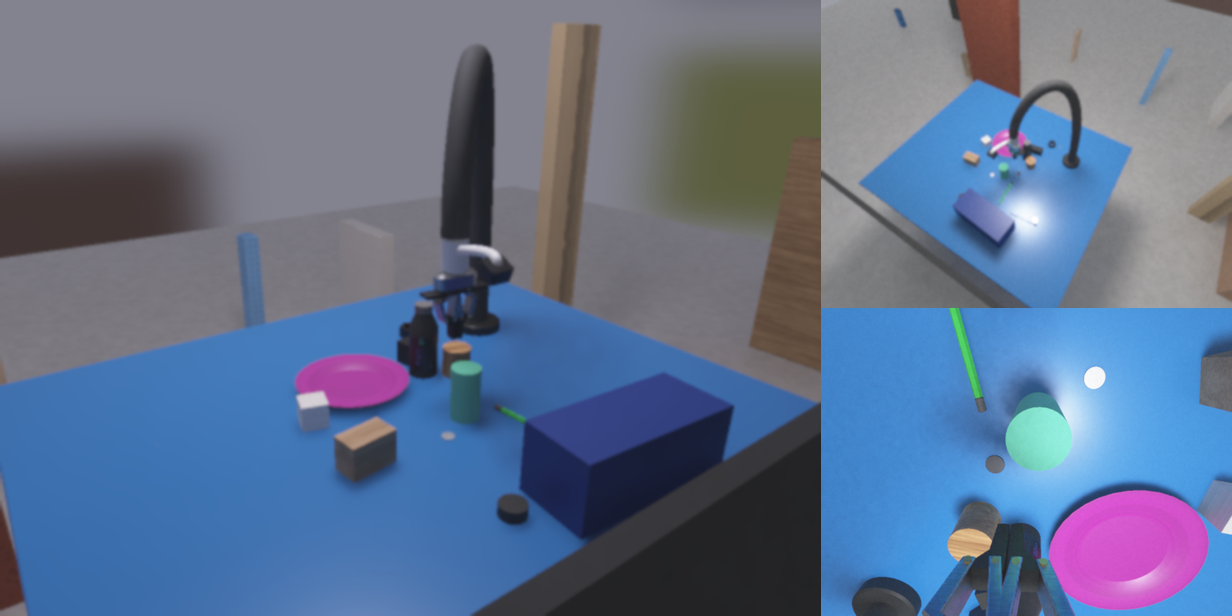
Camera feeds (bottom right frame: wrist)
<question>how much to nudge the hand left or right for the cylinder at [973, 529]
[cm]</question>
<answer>Approximately 4.1 cm left.</answer>
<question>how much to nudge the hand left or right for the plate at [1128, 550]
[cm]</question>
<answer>Approximately 13.5 cm right.</answer>
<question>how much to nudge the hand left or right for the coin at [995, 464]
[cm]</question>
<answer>Approximately 2.4 cm left.</answer>
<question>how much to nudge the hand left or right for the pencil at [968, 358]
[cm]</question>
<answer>Approximately 4.3 cm left.</answer>
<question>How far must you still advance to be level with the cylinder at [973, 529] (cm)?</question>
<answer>Something like 5.3 cm.</answer>
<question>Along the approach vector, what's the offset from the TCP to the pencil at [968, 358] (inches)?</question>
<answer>The pencil at [968, 358] is 3.8 in ahead.</answer>
